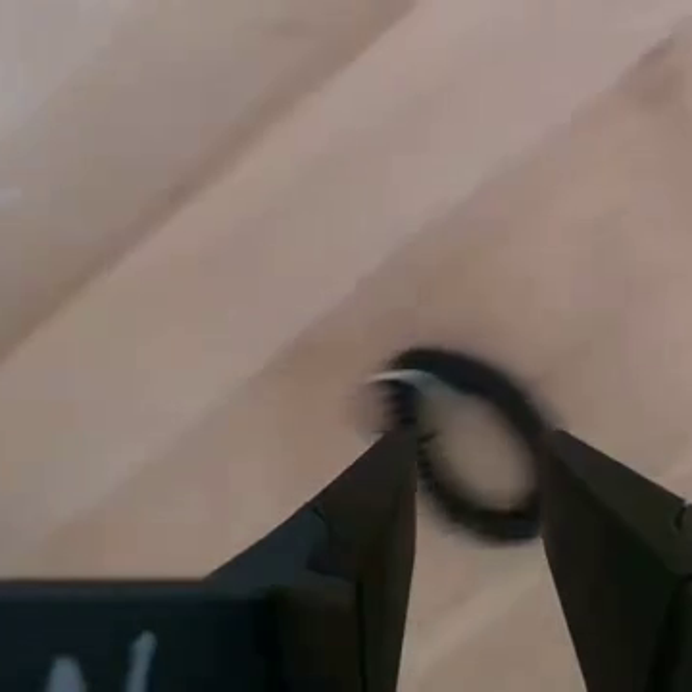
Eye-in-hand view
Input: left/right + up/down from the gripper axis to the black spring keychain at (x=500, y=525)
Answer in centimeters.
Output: Shift 1.1 centimeters right and 4.8 centimeters down.
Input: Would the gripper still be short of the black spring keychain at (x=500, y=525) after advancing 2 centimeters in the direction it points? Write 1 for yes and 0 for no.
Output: 1
